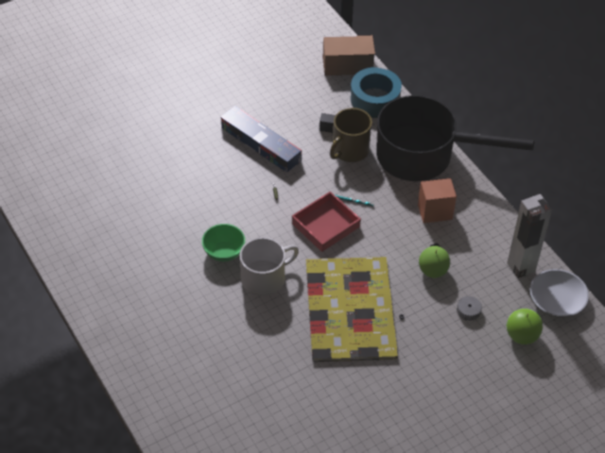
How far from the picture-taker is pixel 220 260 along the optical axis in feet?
8.28

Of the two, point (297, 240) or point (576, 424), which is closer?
point (576, 424)

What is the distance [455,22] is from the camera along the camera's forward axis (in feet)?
14.43

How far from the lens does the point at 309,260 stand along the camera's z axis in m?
2.55

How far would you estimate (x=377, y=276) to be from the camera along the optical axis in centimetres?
252.4

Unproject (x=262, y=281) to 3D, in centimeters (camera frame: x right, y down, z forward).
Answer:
(-7.9, 10.9, 246.7)

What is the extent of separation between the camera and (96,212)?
2.63 m

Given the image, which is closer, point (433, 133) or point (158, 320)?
point (158, 320)

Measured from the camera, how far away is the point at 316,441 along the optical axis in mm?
2300

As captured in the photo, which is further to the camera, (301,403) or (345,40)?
(345,40)

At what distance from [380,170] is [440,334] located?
1.445 ft

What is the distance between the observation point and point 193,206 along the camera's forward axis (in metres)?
2.65

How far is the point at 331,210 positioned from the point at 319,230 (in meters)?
0.06

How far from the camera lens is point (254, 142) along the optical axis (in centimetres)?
272.6

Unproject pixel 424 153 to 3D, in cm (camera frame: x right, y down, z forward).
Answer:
(25.7, -15.4, 262.9)

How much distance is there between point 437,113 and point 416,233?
30.1 centimetres

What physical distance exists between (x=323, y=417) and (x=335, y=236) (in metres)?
0.41
